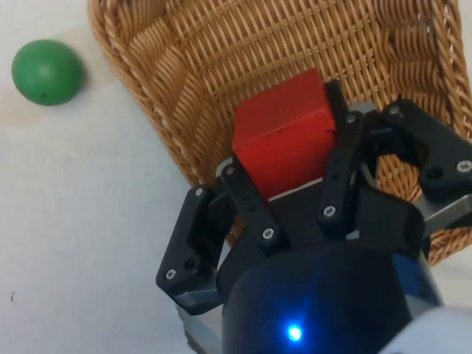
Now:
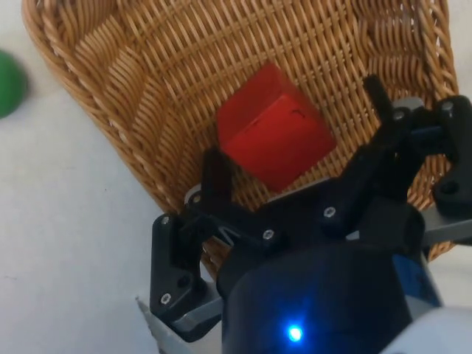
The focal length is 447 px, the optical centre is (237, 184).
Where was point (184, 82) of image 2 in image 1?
[220, 79]
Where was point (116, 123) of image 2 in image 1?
[160, 110]
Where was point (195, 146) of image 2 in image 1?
[226, 137]
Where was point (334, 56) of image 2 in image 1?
[358, 60]
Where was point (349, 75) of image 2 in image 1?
[372, 78]
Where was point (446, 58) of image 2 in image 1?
[459, 64]
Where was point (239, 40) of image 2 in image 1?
[271, 42]
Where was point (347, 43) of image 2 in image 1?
[370, 48]
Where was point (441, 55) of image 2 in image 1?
[454, 61]
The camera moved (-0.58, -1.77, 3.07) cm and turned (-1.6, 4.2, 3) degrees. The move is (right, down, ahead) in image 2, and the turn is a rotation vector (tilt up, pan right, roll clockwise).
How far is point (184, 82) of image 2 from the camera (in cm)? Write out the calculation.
In image 1: (220, 79)
Lens distortion: small
Corrected for the turn = (220, 79) rotated by (1.6, -4.2, -3) degrees = (181, 67)
Shift in y = 67 - 82 = -15 px
Pixels from centre = 67 - 184 = -117 px
Depth = (focal length * move down - pixels from centre * move ahead) / shift = (447 * (-1.77) - (-117) * 3.07) / (-15) = (-791.19 - (-359.19)) / (-15) = -432 / (-15) = 28.8 cm
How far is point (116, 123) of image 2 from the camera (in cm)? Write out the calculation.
In image 1: (160, 110)
Lens distortion: small
Corrected for the turn = (160, 110) rotated by (1.6, -4.2, -3) degrees = (121, 101)
Shift in y = 101 - 123 = -22 px
Pixels from centre = 101 - 184 = -83 px
Depth = (focal length * move down - pixels from centre * move ahead) / shift = (447 * (-1.77) - (-83) * 3.07) / (-22) = (-791.19 - (-254.81)) / (-22) = -536.38 / (-22) = 24.4 cm
